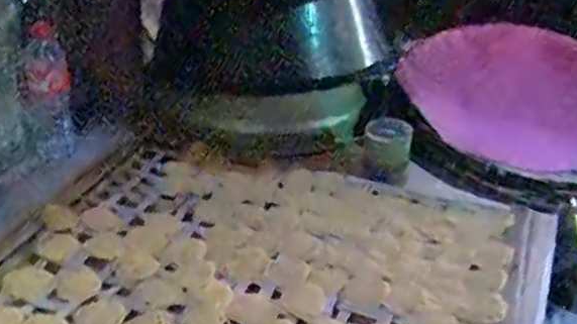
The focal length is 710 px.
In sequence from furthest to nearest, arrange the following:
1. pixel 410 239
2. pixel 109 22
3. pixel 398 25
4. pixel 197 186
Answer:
pixel 109 22, pixel 398 25, pixel 197 186, pixel 410 239

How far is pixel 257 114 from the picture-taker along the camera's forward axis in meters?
1.094

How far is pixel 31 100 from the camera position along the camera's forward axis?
1.197 m

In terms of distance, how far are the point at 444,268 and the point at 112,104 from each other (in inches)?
26.23

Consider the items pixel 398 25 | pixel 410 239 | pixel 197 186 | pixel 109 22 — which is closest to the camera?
pixel 410 239

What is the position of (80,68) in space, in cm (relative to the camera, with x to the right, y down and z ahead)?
(-36.2, -16.4, 121.5)

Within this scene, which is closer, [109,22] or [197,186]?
[197,186]

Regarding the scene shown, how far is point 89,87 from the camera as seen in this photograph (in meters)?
1.222

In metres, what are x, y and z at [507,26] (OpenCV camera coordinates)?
(0.339, -0.210, 1.114)

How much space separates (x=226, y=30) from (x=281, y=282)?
1.442 feet

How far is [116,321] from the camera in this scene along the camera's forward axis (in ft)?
2.422

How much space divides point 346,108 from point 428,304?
1.179ft

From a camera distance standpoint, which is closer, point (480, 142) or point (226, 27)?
point (226, 27)

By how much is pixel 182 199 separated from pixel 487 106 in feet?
1.717

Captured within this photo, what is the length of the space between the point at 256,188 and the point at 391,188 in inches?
7.33

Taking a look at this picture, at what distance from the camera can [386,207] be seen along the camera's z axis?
3.030 feet

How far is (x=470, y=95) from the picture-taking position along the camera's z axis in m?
1.144

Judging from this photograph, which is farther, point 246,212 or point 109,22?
point 109,22

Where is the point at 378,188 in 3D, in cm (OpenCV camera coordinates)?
(12.3, 3.6, 97.8)

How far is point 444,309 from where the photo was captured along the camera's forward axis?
2.466 ft

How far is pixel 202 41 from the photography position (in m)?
1.098

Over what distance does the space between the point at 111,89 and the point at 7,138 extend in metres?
0.194

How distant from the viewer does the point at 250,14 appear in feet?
3.413
